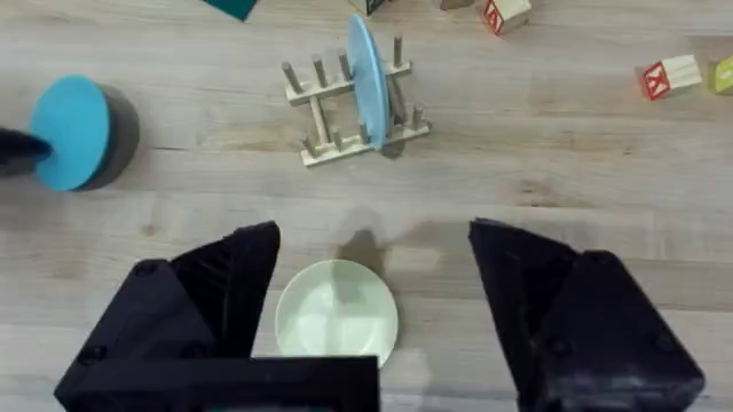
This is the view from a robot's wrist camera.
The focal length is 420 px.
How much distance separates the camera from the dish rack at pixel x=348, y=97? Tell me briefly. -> Roughly 0.427 m from the viewpoint.
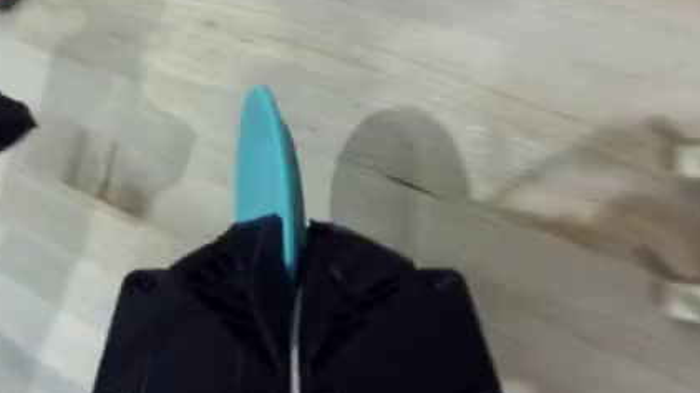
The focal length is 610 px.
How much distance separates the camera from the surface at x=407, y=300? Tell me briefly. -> Roughly 0.145 m from the viewpoint.
